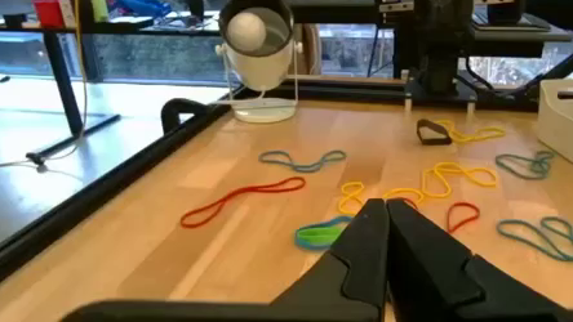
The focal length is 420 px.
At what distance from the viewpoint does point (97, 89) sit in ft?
12.998

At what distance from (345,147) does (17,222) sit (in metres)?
2.091

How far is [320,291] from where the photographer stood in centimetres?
6.1

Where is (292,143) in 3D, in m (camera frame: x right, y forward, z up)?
(0.010, 0.604, 0.025)

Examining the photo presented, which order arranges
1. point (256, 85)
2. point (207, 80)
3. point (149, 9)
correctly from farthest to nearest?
point (207, 80) > point (149, 9) > point (256, 85)

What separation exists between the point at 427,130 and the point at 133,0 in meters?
2.378

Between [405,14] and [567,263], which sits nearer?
[567,263]

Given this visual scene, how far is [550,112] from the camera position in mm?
506

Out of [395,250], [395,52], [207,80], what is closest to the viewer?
[395,250]

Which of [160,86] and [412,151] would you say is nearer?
[412,151]

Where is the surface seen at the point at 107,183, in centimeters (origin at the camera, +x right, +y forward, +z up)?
(-19.9, 49.6, -2.5)

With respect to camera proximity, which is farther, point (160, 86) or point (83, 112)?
point (160, 86)

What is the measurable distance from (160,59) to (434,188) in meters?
3.530

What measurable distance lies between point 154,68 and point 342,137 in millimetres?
3402

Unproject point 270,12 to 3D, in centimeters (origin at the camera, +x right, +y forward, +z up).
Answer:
(-2.2, 61.3, 21.9)

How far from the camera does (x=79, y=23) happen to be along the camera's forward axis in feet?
7.398

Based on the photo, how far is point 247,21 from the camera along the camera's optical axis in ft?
1.991

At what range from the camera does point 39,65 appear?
13.727 ft

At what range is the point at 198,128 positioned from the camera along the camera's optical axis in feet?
2.183

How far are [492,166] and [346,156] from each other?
18.7cm

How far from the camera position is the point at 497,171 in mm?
487

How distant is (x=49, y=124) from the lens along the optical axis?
3437 millimetres

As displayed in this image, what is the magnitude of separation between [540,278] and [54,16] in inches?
102.59
